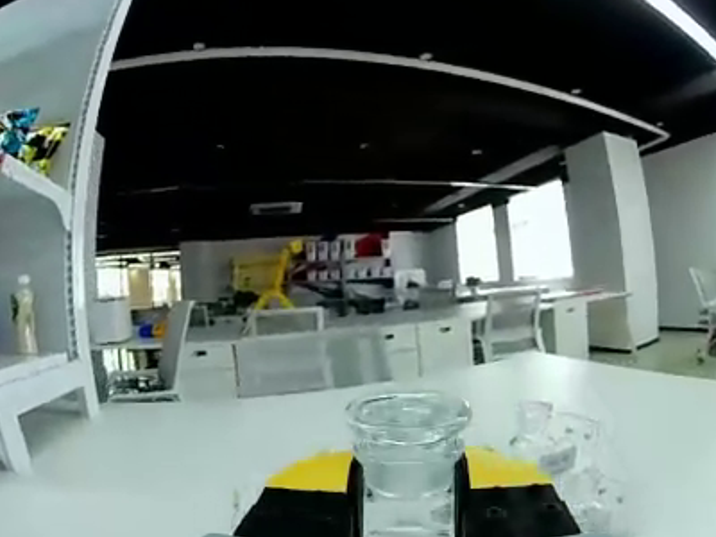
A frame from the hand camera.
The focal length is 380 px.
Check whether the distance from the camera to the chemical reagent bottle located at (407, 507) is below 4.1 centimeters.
No

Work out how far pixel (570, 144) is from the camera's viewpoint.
404.0 centimeters

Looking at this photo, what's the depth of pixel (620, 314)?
334.5 centimeters

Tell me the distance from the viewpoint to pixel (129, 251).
524.4 centimeters

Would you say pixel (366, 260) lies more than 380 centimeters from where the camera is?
Yes

